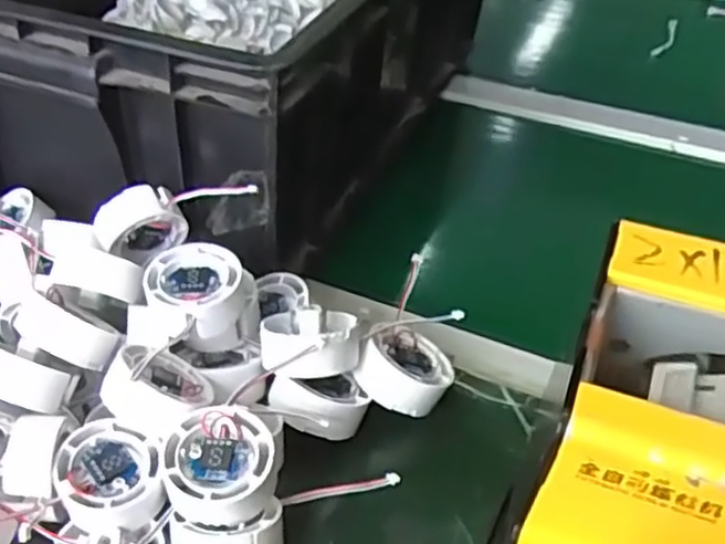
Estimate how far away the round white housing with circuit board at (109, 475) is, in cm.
37.0
